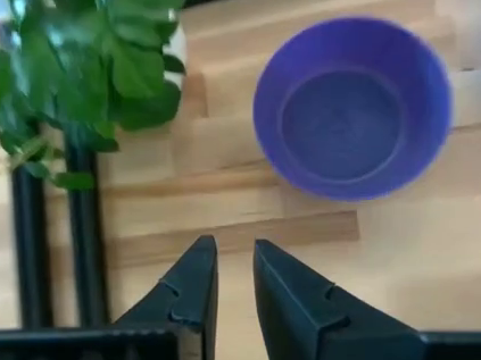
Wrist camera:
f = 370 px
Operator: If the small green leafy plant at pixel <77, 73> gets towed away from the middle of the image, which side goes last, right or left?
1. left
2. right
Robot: 2
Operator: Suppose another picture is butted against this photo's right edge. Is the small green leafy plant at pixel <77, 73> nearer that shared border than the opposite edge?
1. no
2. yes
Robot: 1
